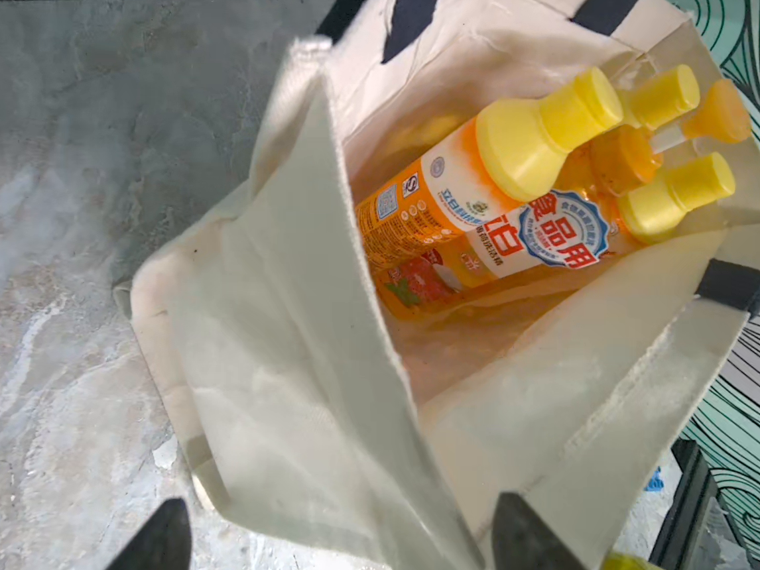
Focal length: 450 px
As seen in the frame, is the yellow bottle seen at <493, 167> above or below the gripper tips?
In the frame, the yellow bottle seen at <493, 167> is above the gripper tips.
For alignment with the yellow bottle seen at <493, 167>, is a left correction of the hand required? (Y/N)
N
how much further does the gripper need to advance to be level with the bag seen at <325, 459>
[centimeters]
5.2 centimeters from the fingertips.
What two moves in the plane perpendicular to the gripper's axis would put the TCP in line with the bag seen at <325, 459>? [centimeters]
In the gripper's own frame, pointing the fingers straight at the bag seen at <325, 459> calls for a shift of 0.6 centimeters to the left and 4.8 centimeters down.
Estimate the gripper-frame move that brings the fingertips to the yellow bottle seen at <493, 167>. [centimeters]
Shift 8.0 centimeters to the right, 2.2 centimeters up and 16.6 centimeters forward.
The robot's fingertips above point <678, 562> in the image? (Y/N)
Y.
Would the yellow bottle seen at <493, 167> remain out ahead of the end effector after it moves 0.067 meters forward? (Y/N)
Y
